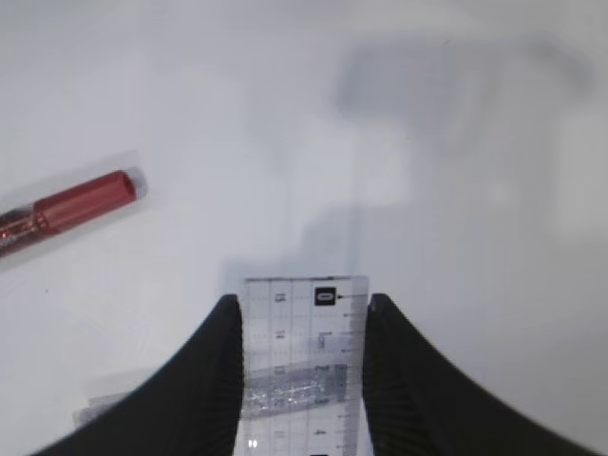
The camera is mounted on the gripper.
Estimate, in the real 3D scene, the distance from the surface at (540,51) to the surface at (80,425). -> Around 23.2 cm.
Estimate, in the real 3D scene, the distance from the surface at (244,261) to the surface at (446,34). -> Around 12.0 cm.
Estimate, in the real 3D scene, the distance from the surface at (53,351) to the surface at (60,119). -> Around 8.9 cm.
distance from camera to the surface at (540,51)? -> Estimated at 18.8 cm.
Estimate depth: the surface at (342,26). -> Approximately 18.4 cm.
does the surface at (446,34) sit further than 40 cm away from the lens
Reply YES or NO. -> NO
